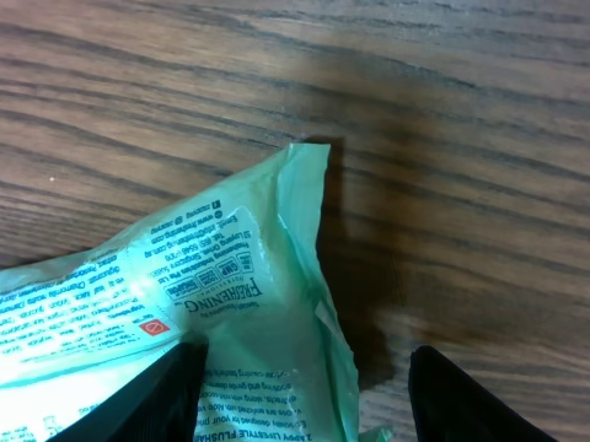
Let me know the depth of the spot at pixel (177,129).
approx. 4.0 in
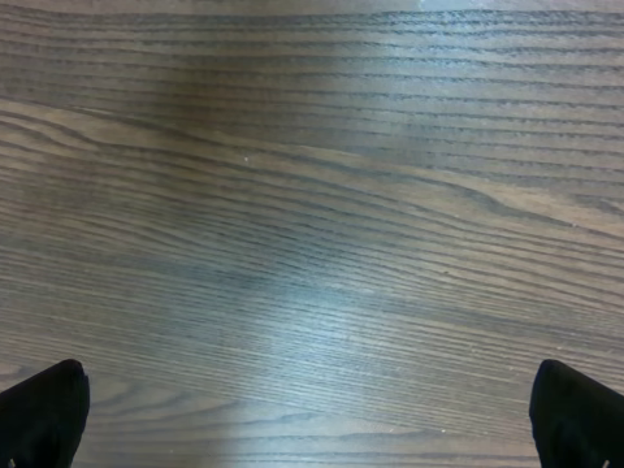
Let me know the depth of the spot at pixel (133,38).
approx. 7.1 in
